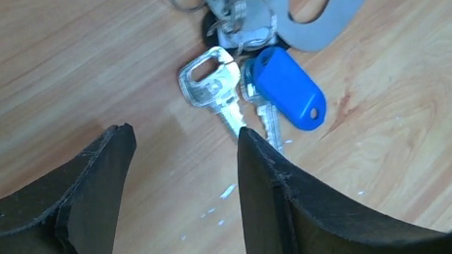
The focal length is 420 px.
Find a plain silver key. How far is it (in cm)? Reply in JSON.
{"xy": [208, 92], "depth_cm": 17.8}
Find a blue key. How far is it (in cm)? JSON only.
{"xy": [283, 83], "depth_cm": 18.9}
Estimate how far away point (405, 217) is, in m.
0.23
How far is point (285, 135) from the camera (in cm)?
19.7
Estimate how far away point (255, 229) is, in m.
0.11
